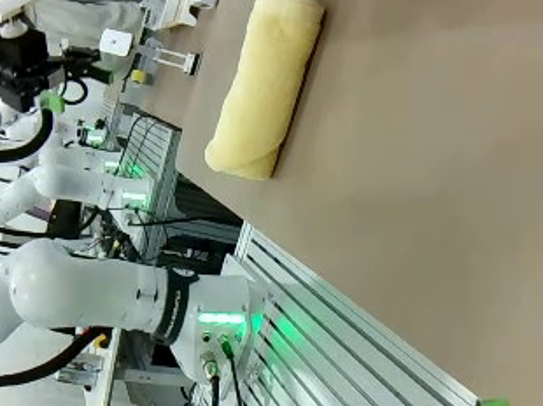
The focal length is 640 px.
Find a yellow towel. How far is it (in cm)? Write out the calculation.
Position in the image: (265, 83)
Endpoints: (235, 74), (300, 96)
Size in the image = √((300 − 235)² + (96 − 74)²) = 69 px
Actual size ≈ 7.5 cm
Depth = focal length × actual size / size in the image = 640 × 7.5 / 69 = 69.6 cm
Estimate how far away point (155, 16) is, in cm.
258.0
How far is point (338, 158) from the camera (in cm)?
58.5
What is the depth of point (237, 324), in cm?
101.2
